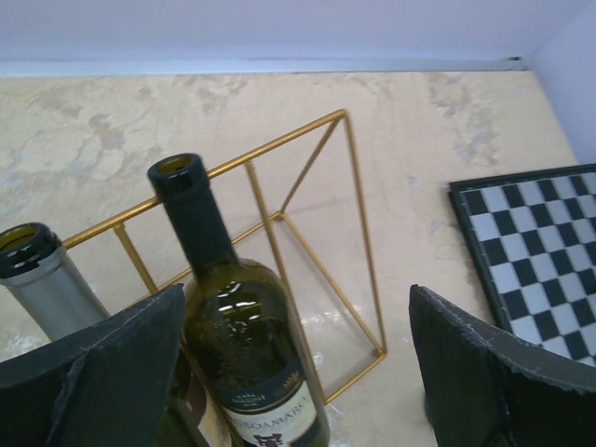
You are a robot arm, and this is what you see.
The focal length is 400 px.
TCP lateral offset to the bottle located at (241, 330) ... 1.5 inches to the left.
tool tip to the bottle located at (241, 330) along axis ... 1.4 inches.
